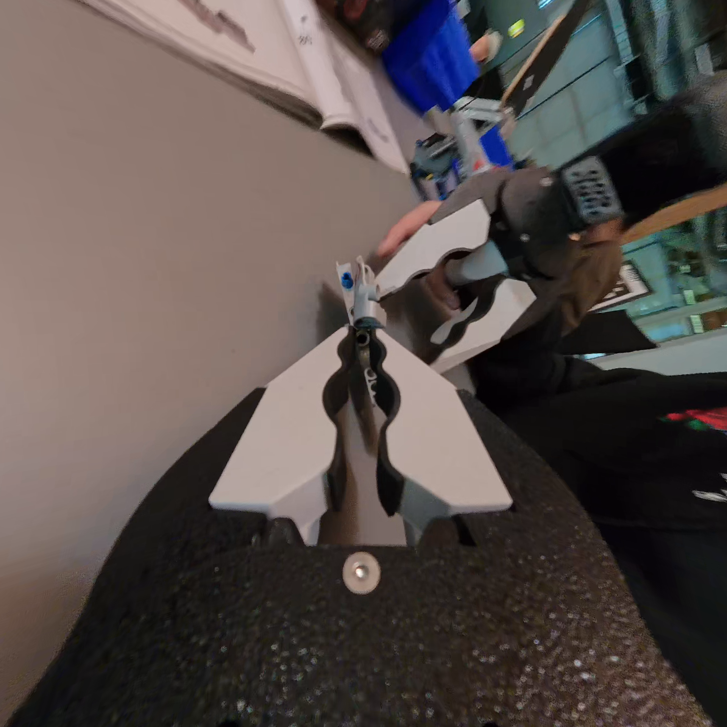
Depth-wise, the spot at pixel <202, 357> or the spot at pixel <537, 308>: which comes first?
[A] the spot at pixel <537, 308> [B] the spot at pixel <202, 357>
Answer: [B]
Which lies at the greater depth: the spot at pixel <398, 265> or the spot at pixel <187, 197>?
[A] the spot at pixel <187, 197> [B] the spot at pixel <398, 265>
Answer: [B]
Compute the depth of the spot at pixel <461, 331> in camera coordinates.
[A] 18.6 cm [B] 87.7 cm [C] 52.3 cm [D] 31.2 cm
Answer: [A]
Checking: how far is the spot at pixel <202, 357> from the spot at pixel <398, 265>?
[A] 5.7 cm [B] 2.8 cm [C] 11.4 cm
Answer: [C]
